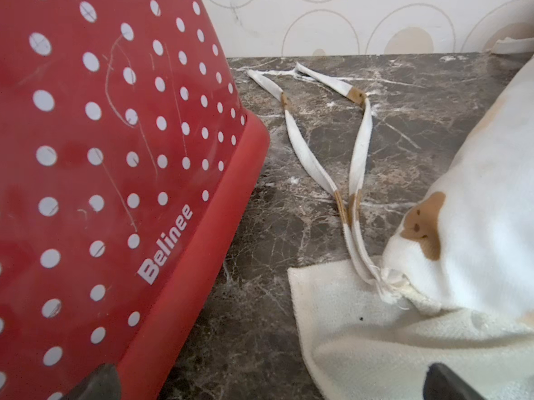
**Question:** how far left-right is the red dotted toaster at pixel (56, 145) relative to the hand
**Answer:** Left 74 millimeters

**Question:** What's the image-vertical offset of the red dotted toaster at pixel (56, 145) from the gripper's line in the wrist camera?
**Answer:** Up 59 millimeters

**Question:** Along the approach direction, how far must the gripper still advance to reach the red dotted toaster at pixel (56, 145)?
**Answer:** 40 millimeters

